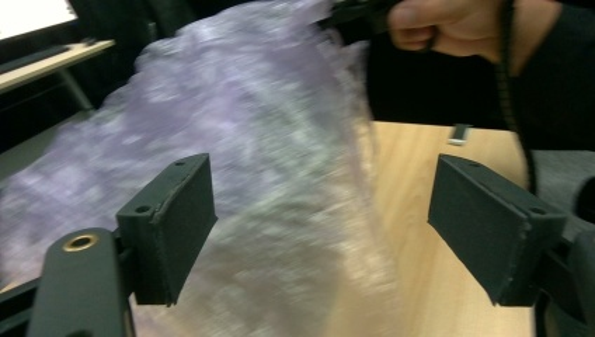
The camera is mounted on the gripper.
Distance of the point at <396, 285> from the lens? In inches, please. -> 12.3 in
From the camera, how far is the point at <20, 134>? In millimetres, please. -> 1683 mm
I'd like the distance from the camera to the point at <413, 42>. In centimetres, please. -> 28.0 cm
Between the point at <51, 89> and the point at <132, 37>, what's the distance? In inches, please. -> 23.1 in
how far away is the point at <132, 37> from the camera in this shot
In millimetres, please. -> 2010 mm
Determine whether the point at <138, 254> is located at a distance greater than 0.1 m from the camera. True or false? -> False
